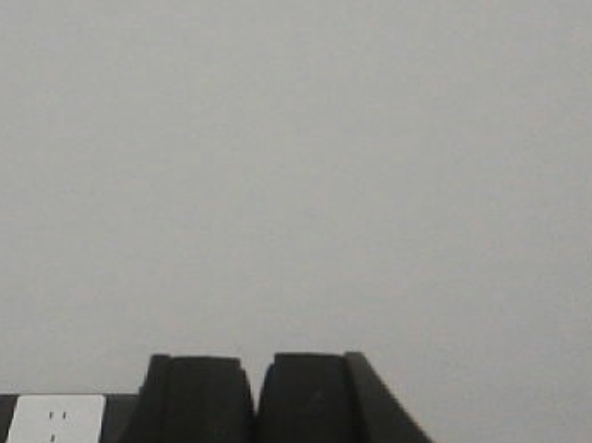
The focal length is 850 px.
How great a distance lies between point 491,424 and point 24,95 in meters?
0.57

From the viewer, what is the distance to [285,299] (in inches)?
33.37

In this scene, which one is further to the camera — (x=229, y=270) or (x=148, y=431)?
(x=229, y=270)

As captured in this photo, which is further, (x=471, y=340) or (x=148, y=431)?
(x=471, y=340)

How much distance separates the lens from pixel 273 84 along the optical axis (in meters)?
0.81

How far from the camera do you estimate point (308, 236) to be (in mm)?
837

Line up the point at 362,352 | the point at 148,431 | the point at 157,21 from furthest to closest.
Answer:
the point at 362,352 > the point at 157,21 > the point at 148,431

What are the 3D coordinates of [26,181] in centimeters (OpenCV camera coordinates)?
(-26.2, -3.9, 81.2)

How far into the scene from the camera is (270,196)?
0.83 m

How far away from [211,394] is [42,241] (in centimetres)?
75.4

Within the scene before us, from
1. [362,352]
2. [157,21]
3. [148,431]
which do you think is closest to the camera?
[148,431]

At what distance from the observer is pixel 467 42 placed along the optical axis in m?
0.81

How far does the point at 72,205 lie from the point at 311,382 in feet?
2.43

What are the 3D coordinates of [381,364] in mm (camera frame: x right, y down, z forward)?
(86, 144, 862)

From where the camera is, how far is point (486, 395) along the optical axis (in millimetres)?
876

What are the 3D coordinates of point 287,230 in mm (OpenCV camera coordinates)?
(-9, 9, 835)

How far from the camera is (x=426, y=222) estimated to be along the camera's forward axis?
33.07 inches

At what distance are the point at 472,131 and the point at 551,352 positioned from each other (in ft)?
0.78

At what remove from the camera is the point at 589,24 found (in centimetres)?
81.7

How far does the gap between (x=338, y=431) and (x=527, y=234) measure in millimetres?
776

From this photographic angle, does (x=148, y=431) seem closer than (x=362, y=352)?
Yes

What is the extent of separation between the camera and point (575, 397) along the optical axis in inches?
34.67

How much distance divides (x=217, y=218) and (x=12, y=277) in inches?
8.29
